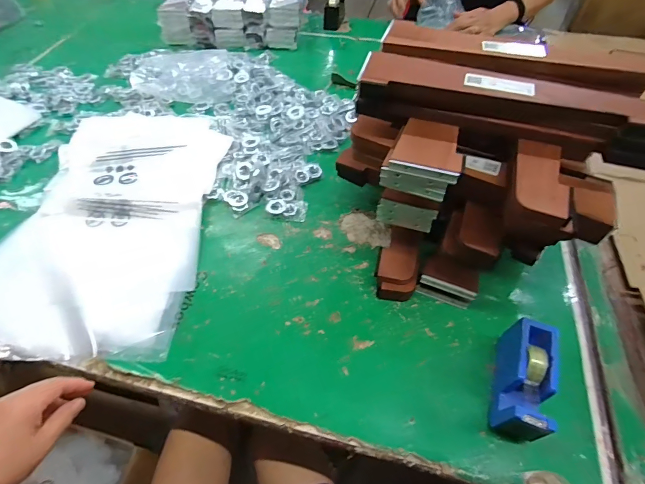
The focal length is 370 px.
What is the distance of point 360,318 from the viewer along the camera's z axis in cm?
54.9

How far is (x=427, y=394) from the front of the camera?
48.9 centimetres

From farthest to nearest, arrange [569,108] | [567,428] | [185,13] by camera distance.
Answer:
[185,13] > [567,428] > [569,108]

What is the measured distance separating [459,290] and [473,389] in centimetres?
13.4

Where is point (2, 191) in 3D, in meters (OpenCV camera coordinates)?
(-0.620, -0.098, 0.726)

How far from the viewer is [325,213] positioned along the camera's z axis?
0.682 meters

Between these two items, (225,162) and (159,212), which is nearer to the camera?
(159,212)

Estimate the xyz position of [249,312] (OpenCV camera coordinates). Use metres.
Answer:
(-0.110, 0.106, 0.562)

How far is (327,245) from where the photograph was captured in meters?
0.639

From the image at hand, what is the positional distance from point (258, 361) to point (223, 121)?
0.553m

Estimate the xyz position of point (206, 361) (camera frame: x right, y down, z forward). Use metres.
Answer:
(-0.160, 0.165, 0.515)

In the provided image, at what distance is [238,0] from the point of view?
105.4cm

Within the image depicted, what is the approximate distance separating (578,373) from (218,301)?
0.526 m

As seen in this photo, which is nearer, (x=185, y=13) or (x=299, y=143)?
(x=299, y=143)

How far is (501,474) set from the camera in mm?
434

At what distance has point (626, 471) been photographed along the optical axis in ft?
1.415

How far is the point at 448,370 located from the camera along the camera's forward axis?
1.663 ft

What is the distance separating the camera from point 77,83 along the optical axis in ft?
3.153

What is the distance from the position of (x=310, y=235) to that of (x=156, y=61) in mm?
701

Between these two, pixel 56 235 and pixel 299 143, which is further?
pixel 299 143

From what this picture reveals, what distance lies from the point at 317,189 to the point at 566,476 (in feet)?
1.843

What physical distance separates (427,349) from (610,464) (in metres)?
0.239

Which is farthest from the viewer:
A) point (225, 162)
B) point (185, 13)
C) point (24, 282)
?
point (185, 13)
